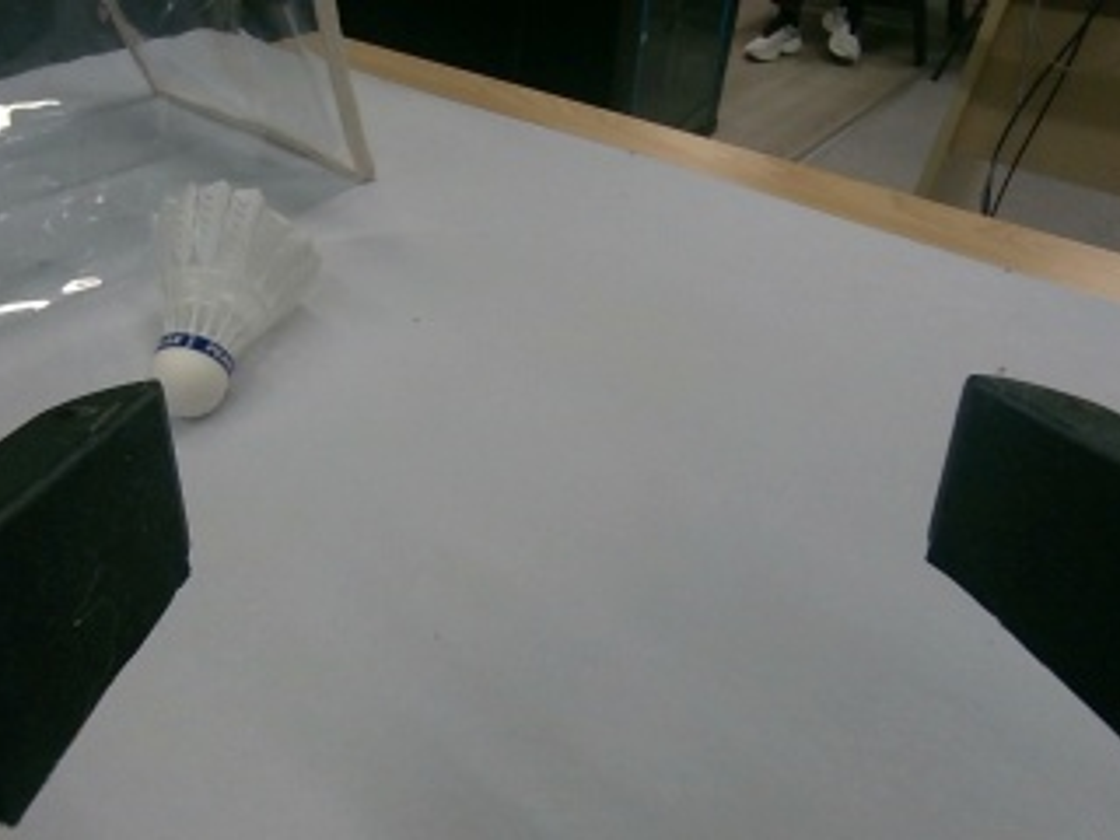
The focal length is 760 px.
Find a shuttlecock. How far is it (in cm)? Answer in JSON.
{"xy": [215, 292], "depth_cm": 26.4}
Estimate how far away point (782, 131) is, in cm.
230.2
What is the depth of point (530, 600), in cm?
21.0
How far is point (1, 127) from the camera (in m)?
0.46
